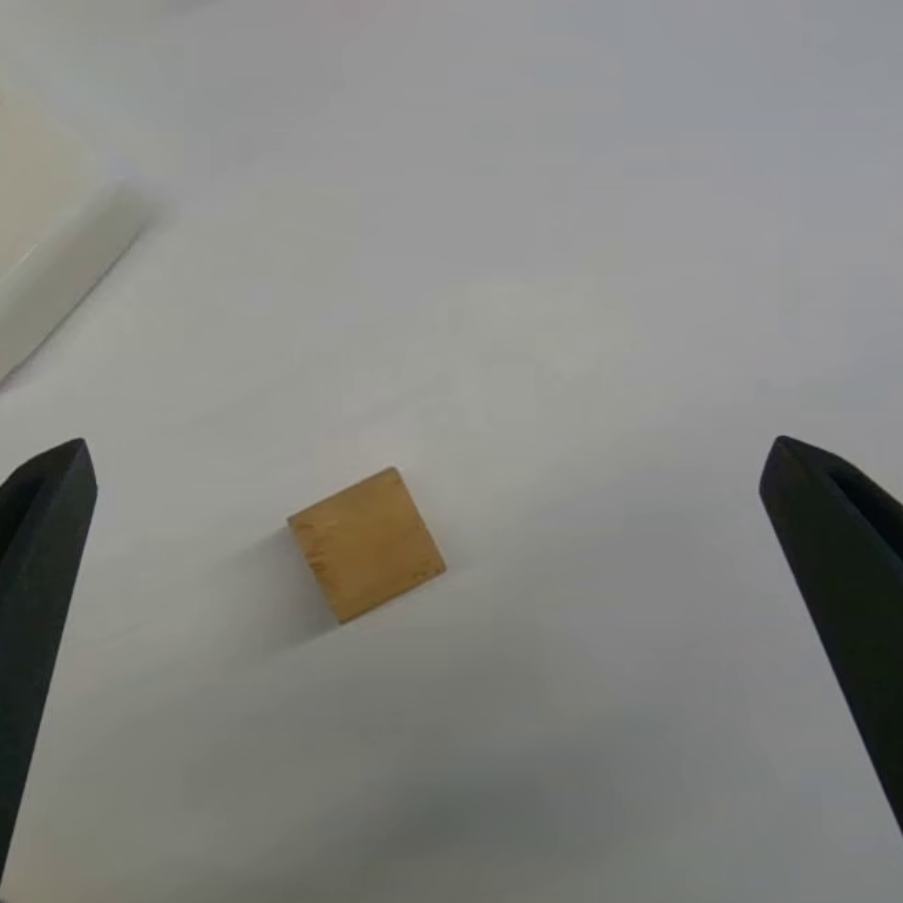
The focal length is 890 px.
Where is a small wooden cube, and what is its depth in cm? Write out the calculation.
Location: (363, 533)
Edge pixels: (314, 571), (420, 518)
Apparent size = √((420 − 314)² + (571 − 518)²) = 119 px
Actual size ≈ 2.6 cm
Depth = focal length × actual size ÷ apparent size = 890 × 2.6 ÷ 119 = 19.4 cm
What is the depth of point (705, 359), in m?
0.228
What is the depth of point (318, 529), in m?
0.198
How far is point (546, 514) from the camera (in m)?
0.230
